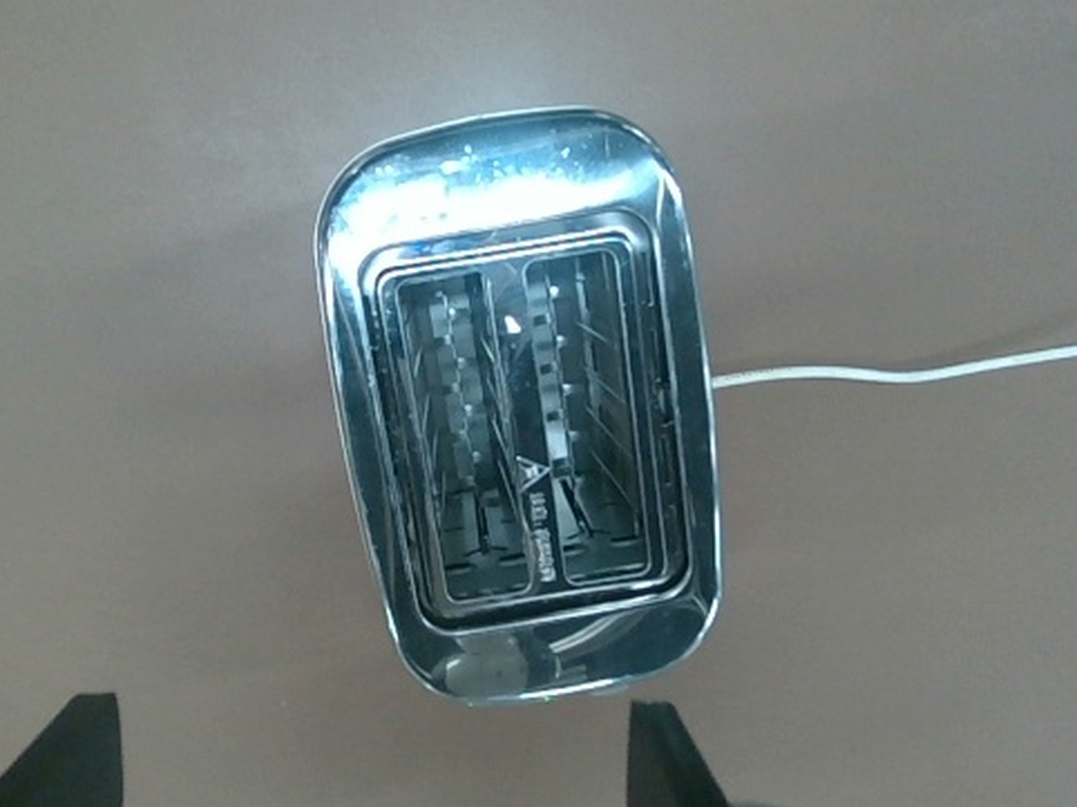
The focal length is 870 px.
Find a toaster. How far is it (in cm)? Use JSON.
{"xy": [523, 459], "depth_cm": 38.7}
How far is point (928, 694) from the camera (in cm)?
58.5
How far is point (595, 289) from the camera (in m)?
0.389
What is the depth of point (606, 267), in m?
0.360
